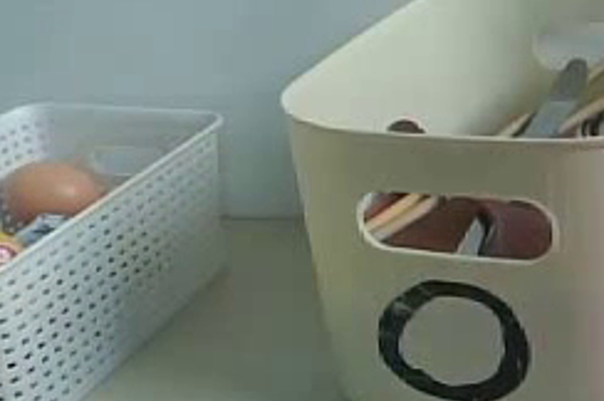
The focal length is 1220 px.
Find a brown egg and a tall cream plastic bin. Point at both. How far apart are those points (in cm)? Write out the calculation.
Brown egg: pixel (40, 189), depth: about 71.3 cm
Tall cream plastic bin: pixel (568, 355), depth: about 46.5 cm
Gap in the image plane: about 26.3 cm
Depth gap = 71.3 - 46.5 = 24.8 cm
Straight-line distance = sqrt(gap in the image plane^2 + depth gap^2) = sqrt(26.3^2 + 24.8^2) = 36.1 cm
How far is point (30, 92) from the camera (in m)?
0.79
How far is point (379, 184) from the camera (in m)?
0.47
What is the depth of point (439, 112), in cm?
65.3
